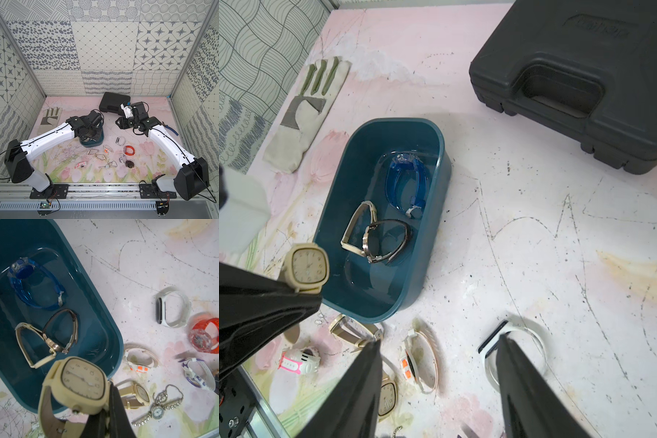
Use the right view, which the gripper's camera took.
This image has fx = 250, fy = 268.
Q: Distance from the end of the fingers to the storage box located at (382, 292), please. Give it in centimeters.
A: Around 26.7cm to the storage box located at (382, 292).
